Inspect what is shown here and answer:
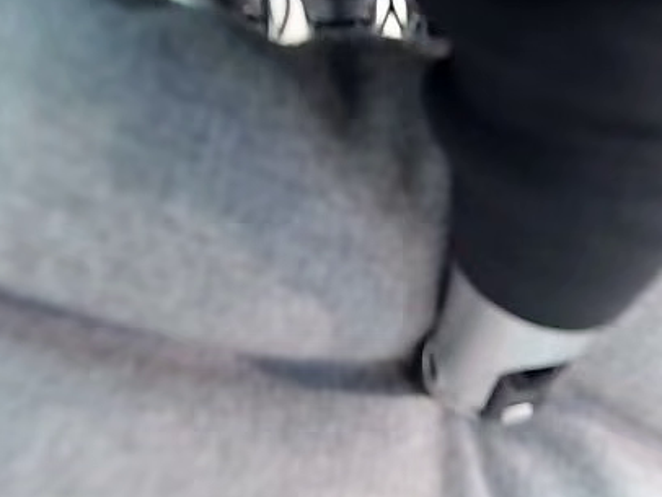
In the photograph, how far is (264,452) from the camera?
0.094 m

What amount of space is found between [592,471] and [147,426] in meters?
0.087

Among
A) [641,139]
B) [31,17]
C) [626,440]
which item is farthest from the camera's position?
[626,440]

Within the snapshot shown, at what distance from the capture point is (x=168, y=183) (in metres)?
0.082

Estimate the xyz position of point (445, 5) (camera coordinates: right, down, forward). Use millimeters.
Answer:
(13, -28, 54)

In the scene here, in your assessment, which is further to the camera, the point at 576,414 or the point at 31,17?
the point at 576,414

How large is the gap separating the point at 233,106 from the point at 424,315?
5.2cm

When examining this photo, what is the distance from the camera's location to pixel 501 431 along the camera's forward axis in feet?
0.348

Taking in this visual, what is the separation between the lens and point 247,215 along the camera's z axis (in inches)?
3.34

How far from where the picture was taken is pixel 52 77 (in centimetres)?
7.9

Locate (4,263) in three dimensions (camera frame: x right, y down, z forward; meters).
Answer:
(-0.048, 0.002, 0.083)

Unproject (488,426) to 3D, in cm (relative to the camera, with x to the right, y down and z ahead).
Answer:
(3.5, 3.9, 10.8)

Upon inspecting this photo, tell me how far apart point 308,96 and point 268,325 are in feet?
0.134

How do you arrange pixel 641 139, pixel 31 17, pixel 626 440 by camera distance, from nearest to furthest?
pixel 641 139, pixel 31 17, pixel 626 440

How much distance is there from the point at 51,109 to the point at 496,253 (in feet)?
0.228

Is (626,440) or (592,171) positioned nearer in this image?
(592,171)

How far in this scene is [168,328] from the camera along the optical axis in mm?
89

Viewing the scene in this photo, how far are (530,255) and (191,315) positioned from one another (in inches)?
2.22

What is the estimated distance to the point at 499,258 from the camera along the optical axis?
0.072 meters

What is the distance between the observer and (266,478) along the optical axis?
94 mm

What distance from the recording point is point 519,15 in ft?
0.154

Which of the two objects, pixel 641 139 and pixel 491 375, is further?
pixel 491 375

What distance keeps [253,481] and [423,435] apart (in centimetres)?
3.4
